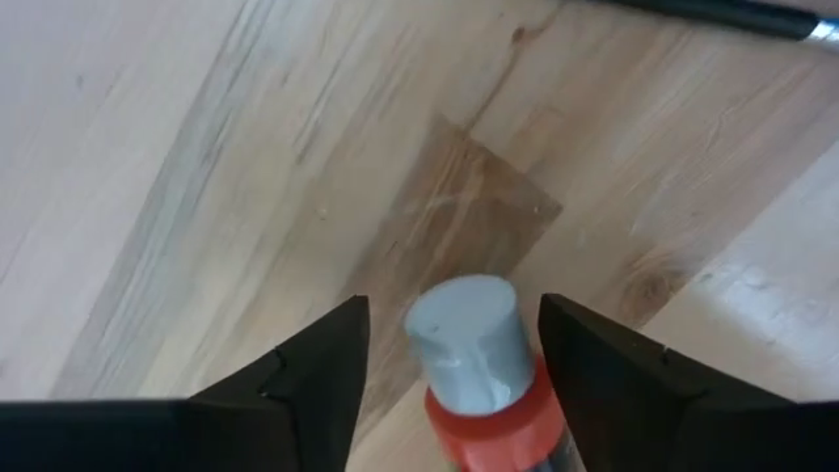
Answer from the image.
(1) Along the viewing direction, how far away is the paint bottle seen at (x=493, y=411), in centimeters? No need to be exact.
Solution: Around 10 cm
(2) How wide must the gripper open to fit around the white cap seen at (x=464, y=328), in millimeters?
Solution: Around 24 mm
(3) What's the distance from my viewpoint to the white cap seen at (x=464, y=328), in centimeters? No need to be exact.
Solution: Around 9 cm
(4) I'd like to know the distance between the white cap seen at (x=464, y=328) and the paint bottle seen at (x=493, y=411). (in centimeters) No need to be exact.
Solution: Around 2 cm
